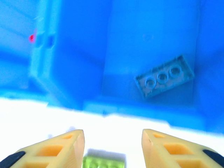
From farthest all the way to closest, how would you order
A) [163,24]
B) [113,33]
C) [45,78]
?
[113,33] → [163,24] → [45,78]

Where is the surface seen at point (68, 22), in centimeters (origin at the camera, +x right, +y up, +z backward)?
(-4.1, 6.1, -13.4)

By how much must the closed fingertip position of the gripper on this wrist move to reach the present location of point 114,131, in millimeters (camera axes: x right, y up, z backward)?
(5, -35, -113)

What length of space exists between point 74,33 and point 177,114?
13.3cm

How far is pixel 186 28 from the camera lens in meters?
0.184

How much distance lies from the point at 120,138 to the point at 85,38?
0.481 feet

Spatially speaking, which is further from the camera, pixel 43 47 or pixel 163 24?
pixel 163 24

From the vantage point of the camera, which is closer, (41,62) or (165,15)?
(41,62)

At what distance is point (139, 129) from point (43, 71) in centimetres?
14.6

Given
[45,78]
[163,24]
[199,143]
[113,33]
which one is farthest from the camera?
[113,33]

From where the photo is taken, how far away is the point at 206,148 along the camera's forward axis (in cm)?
6.4

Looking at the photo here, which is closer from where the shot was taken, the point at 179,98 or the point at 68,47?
the point at 68,47

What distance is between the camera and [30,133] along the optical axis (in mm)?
255

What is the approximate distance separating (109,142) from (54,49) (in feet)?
0.507

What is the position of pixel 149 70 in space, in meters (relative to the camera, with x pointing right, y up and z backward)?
(0.051, 0.018, -0.179)

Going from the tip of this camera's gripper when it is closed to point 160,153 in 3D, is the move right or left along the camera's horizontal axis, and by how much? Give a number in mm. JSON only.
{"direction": "right", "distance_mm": 21}

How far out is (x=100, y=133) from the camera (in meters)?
0.212

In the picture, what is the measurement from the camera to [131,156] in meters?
0.195

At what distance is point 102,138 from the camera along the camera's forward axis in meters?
0.211

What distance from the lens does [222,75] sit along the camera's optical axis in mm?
98

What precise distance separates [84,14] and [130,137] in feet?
0.571

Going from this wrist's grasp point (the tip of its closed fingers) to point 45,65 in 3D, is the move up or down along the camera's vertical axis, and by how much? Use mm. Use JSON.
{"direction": "up", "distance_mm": 51}

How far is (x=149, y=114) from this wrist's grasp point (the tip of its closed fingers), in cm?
6.1

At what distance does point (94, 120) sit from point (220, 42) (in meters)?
0.180

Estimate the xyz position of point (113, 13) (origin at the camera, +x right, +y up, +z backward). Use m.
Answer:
(0.006, 0.113, -0.218)

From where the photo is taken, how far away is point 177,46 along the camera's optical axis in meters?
0.185

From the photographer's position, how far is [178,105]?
6.93 inches
